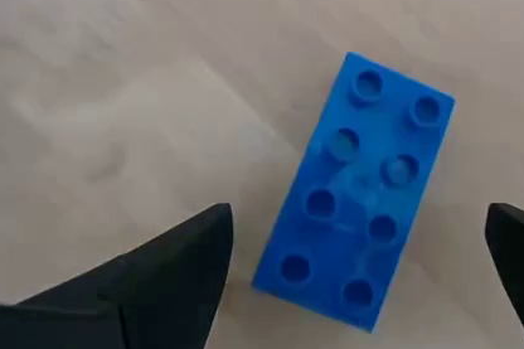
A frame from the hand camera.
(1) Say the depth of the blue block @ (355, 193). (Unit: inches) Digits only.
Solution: 4.0
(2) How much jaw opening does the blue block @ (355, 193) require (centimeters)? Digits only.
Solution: 3.2
